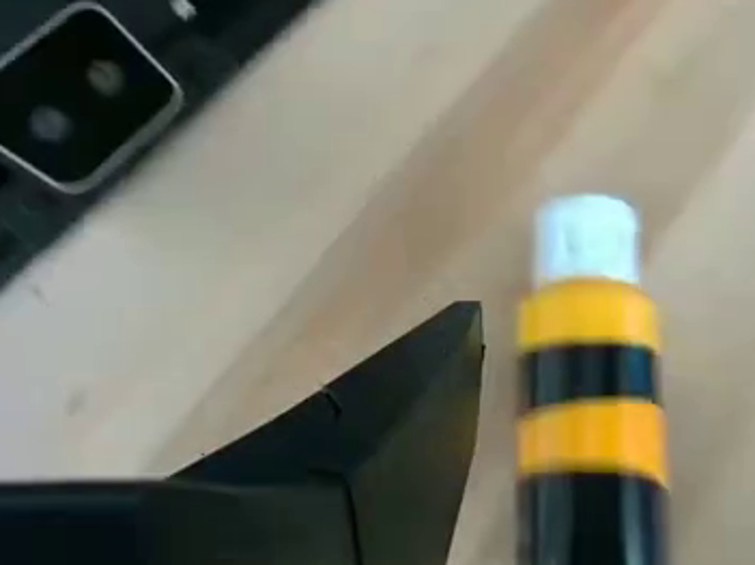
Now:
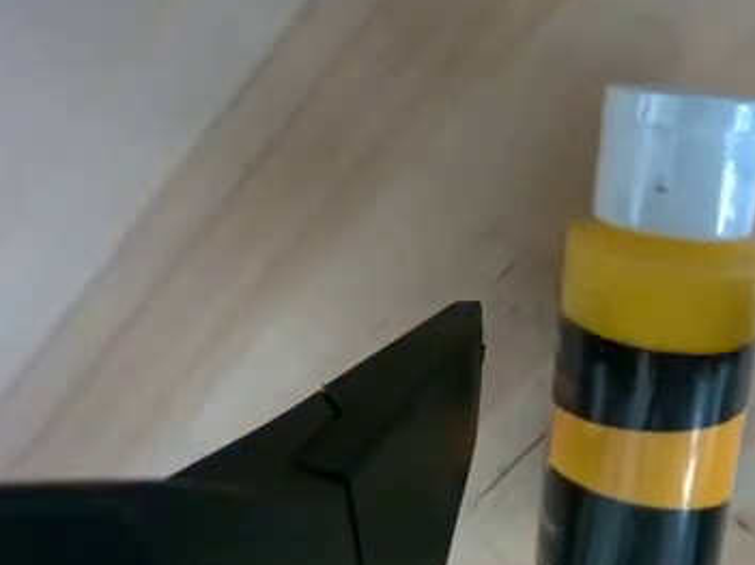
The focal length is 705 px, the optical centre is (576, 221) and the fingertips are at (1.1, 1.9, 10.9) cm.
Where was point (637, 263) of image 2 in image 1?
[565, 297]
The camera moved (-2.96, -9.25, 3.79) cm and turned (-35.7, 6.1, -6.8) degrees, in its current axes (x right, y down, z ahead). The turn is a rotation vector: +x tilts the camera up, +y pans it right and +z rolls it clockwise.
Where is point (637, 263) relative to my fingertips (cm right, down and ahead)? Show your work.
Match in image 1: (565, 297)
Lens distortion: small
Corrected for the turn = (565, 297) rotated by (35.7, -6.1, 6.8) degrees = (499, -187)
Parallax in y = -187 - 263 = -450 px
Pixels from centre = -187 - 221 = -408 px
Depth = (focal length × move down - pixels from centre × move ahead) / parallax = (705 × (-9.25) - (-408) × 3.79) / (-450) = (-6521.25 - (-1546.32)) / (-450) = -4974.93 / (-450) = 11.1 cm
Right of the camera = (x - centre x) × depth / focal length = (637 - 576) × 11.1 / 705 = 1.0 cm
Down from the camera = (y - centre y) × depth / focal length = (263 - 221) × 11.1 / 705 = 0.7 cm
Offset = (right, down, depth) - fingertips = (1.0, 0.7, 11.1) - (1.1, 1.9, 10.9) = (-0.1, -1.2, 0.2) cm
Would closing now pinch that exact spot? maybe
